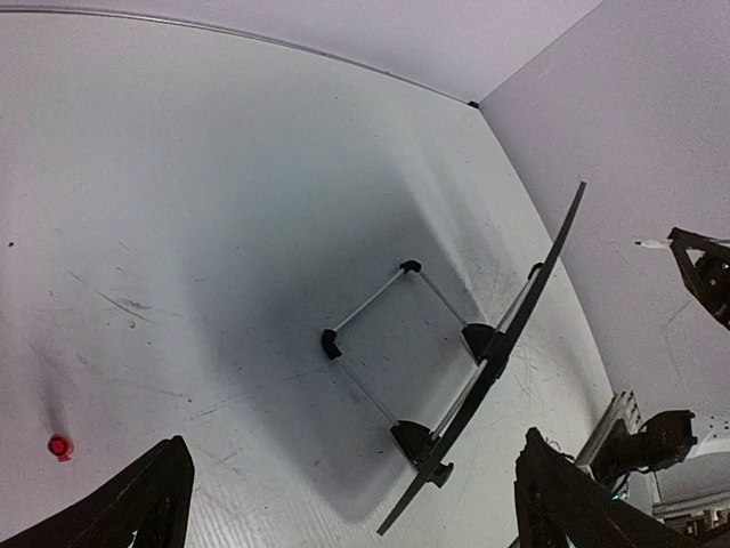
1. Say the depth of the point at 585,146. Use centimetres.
Approximately 69.3 cm.
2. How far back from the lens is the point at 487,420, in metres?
Approximately 0.396 m.
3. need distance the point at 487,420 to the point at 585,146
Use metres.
~0.617 m
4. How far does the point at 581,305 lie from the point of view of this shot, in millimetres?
It's about 728 mm away.
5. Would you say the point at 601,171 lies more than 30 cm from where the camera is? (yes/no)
Yes
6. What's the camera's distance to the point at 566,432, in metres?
Maybe 0.486 m.
